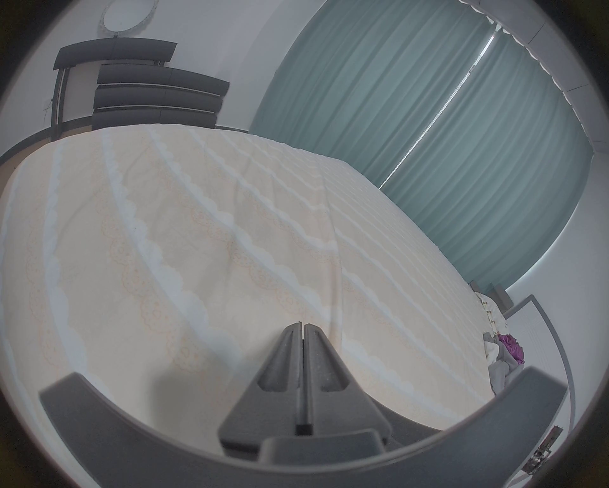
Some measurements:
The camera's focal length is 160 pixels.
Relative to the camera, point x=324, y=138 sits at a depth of 142.0 cm.
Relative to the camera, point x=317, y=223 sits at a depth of 24.0 cm.
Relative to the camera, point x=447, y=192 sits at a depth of 106.5 cm.
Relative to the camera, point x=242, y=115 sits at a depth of 167.0 cm.
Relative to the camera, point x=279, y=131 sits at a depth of 164.8 cm.
